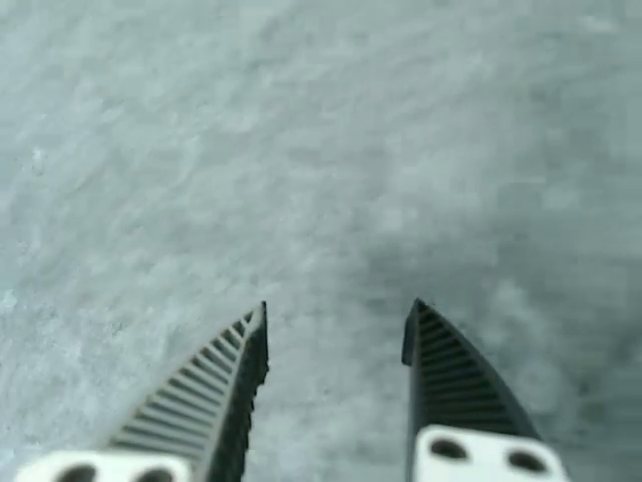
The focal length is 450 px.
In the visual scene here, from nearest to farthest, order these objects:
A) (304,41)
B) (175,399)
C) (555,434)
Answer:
(175,399)
(555,434)
(304,41)

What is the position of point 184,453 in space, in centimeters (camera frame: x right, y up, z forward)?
(-2.3, -3.5, 7.7)

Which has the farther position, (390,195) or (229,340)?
(390,195)

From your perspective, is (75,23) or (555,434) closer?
(555,434)

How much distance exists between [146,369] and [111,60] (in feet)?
0.49

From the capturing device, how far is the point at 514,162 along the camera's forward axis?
6.67 inches

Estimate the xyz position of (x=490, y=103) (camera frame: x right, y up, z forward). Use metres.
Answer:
(0.066, 0.055, 0.176)

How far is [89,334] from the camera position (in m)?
0.20

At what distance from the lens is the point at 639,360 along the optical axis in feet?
0.50

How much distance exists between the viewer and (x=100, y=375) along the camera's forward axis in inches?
7.70

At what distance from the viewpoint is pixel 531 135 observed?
0.17 m

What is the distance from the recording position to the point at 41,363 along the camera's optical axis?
0.20 meters

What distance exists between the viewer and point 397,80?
0.19 meters

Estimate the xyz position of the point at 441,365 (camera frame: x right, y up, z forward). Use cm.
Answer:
(2.7, -2.6, 10.0)

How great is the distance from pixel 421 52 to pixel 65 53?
17.6 centimetres

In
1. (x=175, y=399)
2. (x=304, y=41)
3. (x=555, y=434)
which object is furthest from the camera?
(x=304, y=41)

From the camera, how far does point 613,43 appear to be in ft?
0.55

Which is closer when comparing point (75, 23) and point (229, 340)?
point (229, 340)

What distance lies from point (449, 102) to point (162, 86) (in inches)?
5.15

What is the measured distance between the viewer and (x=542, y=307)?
6.34 inches

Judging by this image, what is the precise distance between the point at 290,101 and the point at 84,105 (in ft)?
0.34

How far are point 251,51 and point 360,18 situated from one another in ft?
0.17

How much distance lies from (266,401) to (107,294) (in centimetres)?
8.5
